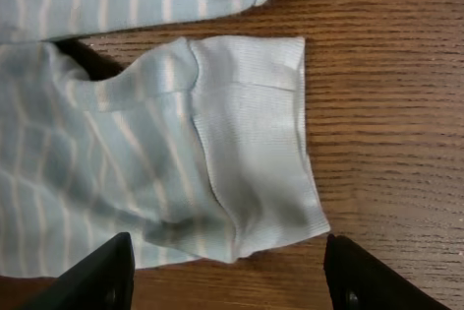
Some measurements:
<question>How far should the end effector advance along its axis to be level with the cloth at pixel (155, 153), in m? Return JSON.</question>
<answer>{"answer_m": 0.029}</answer>
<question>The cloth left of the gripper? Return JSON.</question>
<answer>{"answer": true}</answer>
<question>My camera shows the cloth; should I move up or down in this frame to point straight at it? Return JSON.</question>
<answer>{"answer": "up"}</answer>
